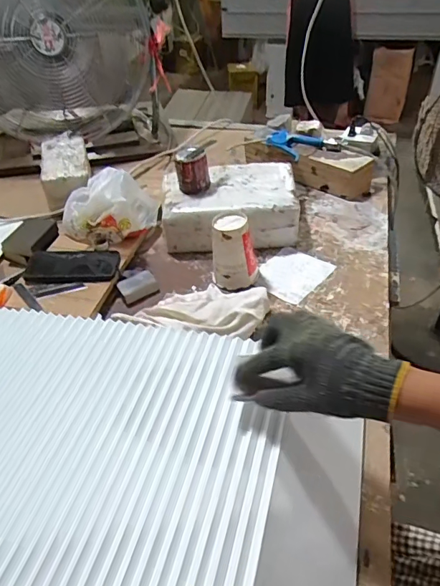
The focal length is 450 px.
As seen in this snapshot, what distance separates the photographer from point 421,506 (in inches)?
50.71

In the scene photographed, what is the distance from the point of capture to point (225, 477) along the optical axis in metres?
0.467

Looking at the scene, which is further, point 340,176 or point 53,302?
point 340,176

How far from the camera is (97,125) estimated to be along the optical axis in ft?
4.215

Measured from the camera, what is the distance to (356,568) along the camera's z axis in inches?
18.07

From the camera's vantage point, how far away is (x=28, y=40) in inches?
41.93

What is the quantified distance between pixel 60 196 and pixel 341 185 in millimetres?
645

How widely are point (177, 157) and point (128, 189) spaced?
12.6 centimetres

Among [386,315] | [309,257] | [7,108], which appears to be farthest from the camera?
[7,108]

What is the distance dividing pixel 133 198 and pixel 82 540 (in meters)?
0.655

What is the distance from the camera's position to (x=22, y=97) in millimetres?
1182

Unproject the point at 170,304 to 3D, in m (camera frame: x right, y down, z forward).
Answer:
(-0.080, 0.019, 0.722)

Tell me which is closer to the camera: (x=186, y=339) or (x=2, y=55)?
(x=186, y=339)

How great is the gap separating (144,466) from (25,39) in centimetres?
103.7

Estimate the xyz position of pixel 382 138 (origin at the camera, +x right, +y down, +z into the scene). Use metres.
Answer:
(0.411, -0.391, 1.145)

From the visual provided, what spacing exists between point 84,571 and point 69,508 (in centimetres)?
6.4

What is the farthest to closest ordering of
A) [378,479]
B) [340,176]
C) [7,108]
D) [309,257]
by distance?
[7,108]
[340,176]
[309,257]
[378,479]

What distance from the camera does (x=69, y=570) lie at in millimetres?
457

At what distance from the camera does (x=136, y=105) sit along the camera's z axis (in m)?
1.480

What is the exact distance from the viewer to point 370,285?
2.595 ft

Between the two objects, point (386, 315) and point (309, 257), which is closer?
point (386, 315)

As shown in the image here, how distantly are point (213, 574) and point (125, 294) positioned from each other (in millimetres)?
489

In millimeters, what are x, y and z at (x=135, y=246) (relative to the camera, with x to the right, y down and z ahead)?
(-171, -93, 910)
